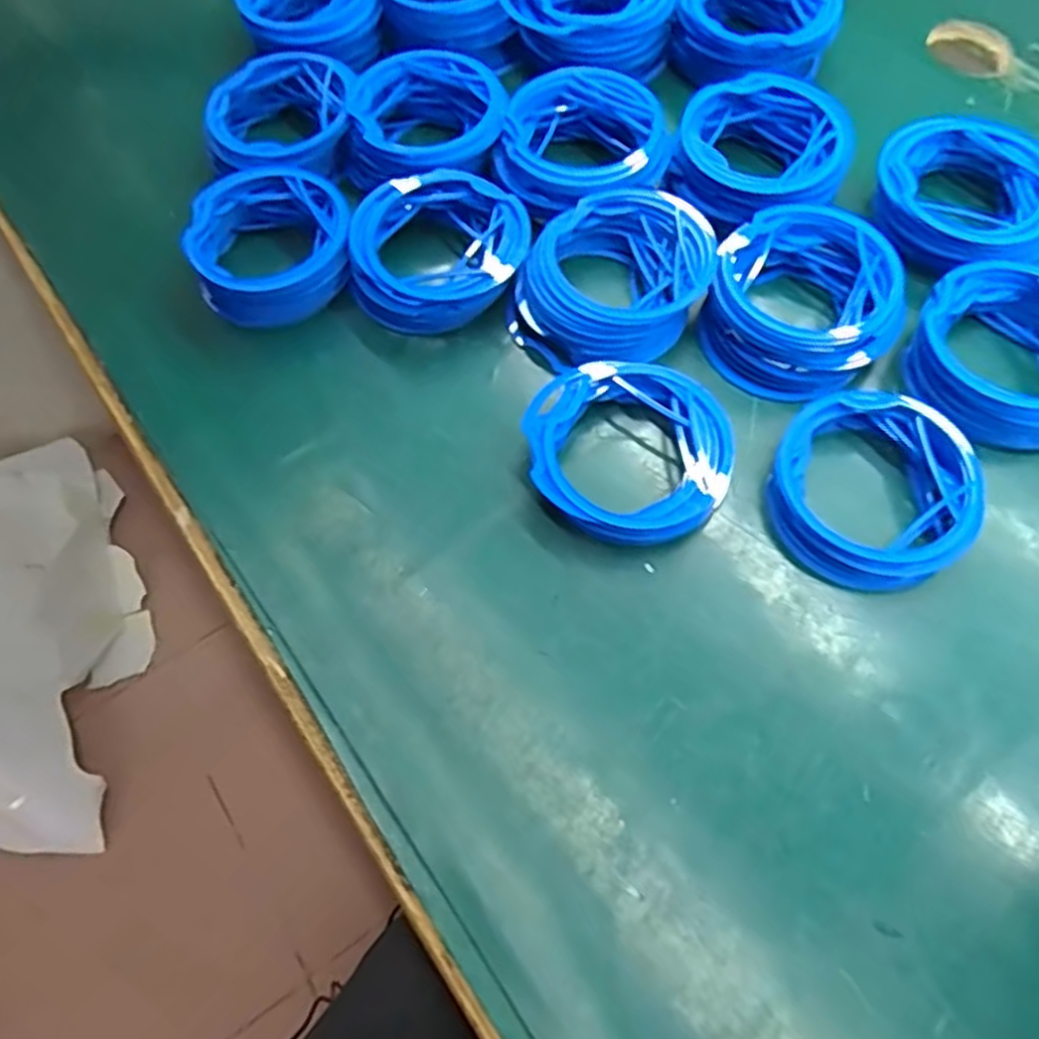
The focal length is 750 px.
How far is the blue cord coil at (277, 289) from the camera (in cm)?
45.7
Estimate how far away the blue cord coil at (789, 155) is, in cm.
46.4
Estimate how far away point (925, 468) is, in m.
0.36
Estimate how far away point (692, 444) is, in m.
0.38
